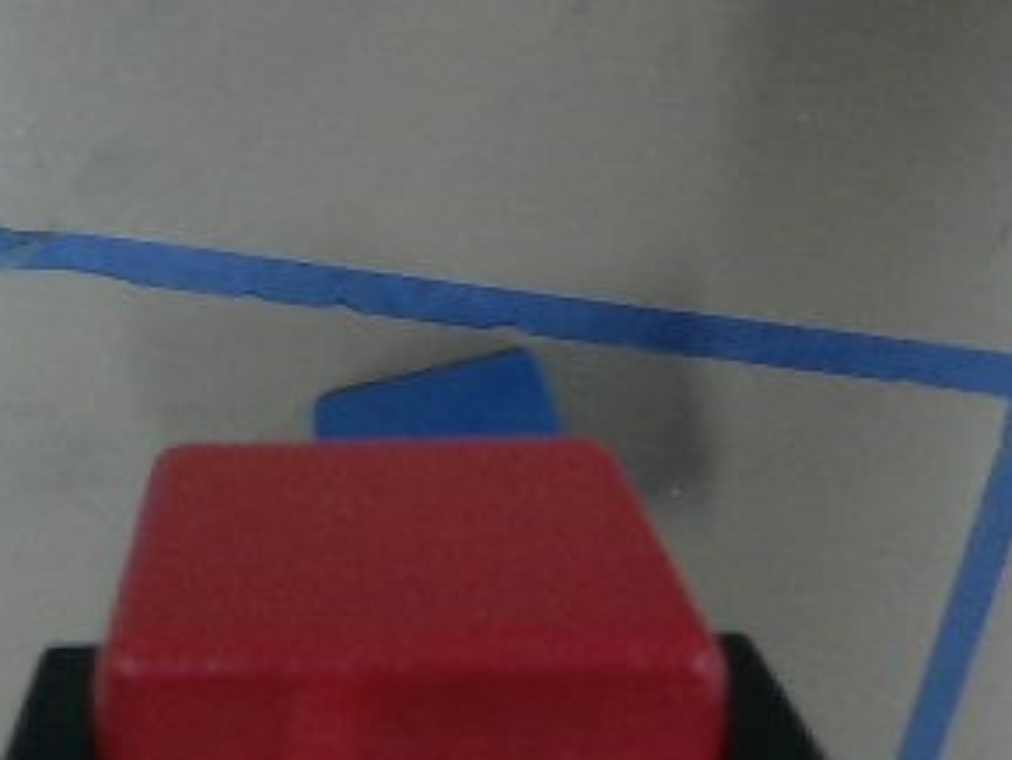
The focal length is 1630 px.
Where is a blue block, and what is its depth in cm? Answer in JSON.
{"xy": [467, 401], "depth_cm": 33.0}
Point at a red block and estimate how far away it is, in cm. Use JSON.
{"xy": [414, 674], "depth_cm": 12.8}
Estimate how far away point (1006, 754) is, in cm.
37.6
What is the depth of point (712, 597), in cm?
36.3
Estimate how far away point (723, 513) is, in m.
0.356
